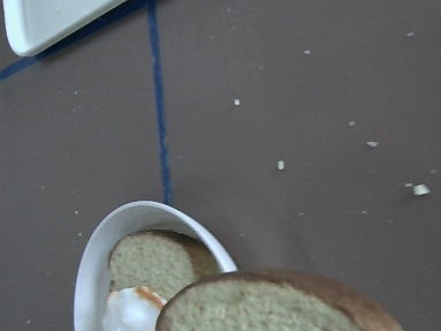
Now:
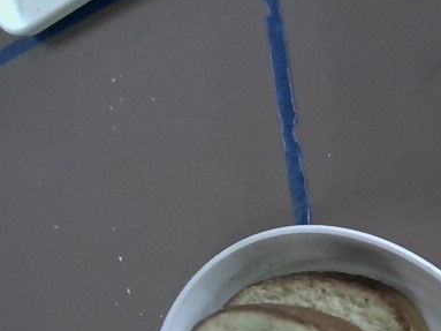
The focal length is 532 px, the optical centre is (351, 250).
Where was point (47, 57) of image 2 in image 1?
[41, 71]
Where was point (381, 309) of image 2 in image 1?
[184, 256]
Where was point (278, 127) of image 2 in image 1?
[156, 136]
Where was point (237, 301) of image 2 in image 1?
[119, 245]
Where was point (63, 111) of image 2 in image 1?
[49, 109]
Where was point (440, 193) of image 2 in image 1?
[230, 188]
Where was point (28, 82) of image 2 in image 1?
[30, 87]
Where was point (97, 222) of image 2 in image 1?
[64, 187]
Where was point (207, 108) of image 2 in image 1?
[123, 119]
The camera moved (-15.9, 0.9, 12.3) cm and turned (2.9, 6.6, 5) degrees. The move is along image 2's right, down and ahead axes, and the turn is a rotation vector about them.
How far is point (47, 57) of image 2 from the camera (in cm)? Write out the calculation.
Same point in image 1: (41, 71)
Lens distortion: small
Without the rotation = (41, 71) rotated by (-2.9, -6.6, -5) degrees = (-56, 120)
Shift in x = -56 - 47 = -103 px
Pixels from centre = -56 - 351 = -407 px
Depth = (focal length * move right - pixels from centre * move ahead) / shift = (532 * (-15.9) - (-407) * 12.3) / (-103) = (-8458.8 - (-5006.1)) / (-103) = -3452.7 / (-103) = 33.5 cm
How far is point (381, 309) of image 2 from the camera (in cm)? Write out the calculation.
Same point in image 1: (184, 256)
Lens distortion: small
Without the rotation = (184, 256) rotated by (-2.9, -6.6, -5) degrees = (116, 302)
Shift in x = 116 - 381 = -265 px
Pixels from centre = 116 - 351 = -235 px
Depth = (focal length * move right - pixels from centre * move ahead) / shift = (532 * (-15.9) - (-235) * 12.3) / (-265) = (-8458.8 - (-2890.5)) / (-265) = -5568.3 / (-265) = 21.0 cm
